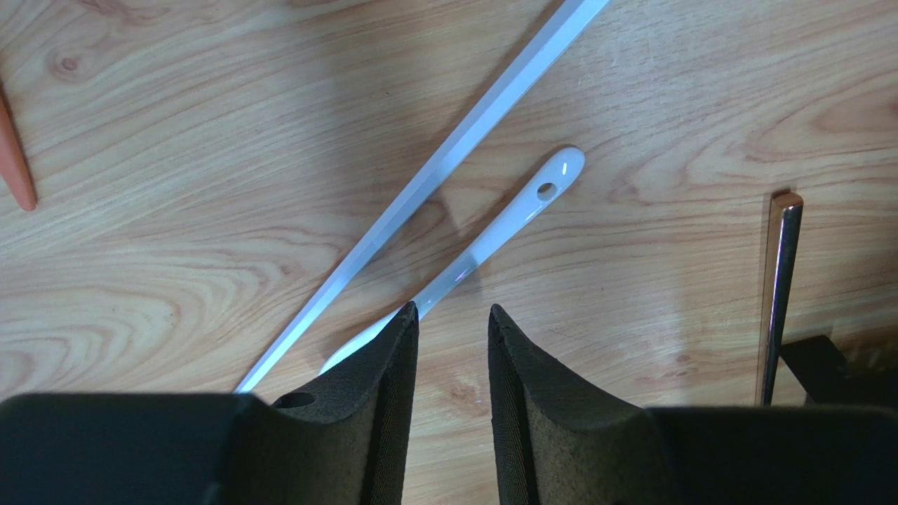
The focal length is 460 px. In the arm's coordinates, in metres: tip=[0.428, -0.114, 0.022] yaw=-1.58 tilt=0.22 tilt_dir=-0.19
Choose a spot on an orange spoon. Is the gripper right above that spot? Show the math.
Orange spoon: pixel (14, 169)
Spot straight below the gripper: (452, 294)
Error right in the image: about -0.115 m
Error up in the image: about 0.052 m
Image right, in the arm's axes = (cos(yaw), sin(yaw)) = (cos(-1.58), sin(-1.58)) = (-0.009, -1.000)
Image up, in the arm's axes = (-sin(yaw), cos(yaw)) = (1.000, -0.009)
Move = error right * image right + error up * image up = -0.115 * (-0.009, -1.000) + 0.052 * (1.000, -0.009) = (0.053, 0.115) m
Target = tip + move = (0.428, -0.114) + (0.053, 0.115) = (0.481, 0.001) m
Length of the move = sqrt(0.053^2 + 0.115^2) = 0.127 m
Lined up (within 0.02 m)? 0.127 >= 0.02, so no
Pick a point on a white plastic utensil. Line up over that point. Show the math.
White plastic utensil: pixel (553, 179)
Spot straight below the gripper: (452, 294)
Error right in the image: about 0.029 m
Error up in the image: about 0.045 m
Image right, in the arm's axes = (cos(yaw), sin(yaw)) = (cos(-1.58), sin(-1.58)) = (-0.009, -1.000)
Image up, in the arm's axes = (-sin(yaw), cos(yaw)) = (1.000, -0.009)
Move = error right * image right + error up * image up = 0.029 * (-0.009, -1.000) + 0.045 * (1.000, -0.009) = (0.045, -0.029) m
Target = tip + move = (0.428, -0.114) + (0.045, -0.029) = (0.473, -0.143) m
Length of the move = sqrt(0.045^2 + (-0.029)^2) = 0.054 m
Lined up before moving (within 0.02 m)? 0.054 >= 0.02, so no
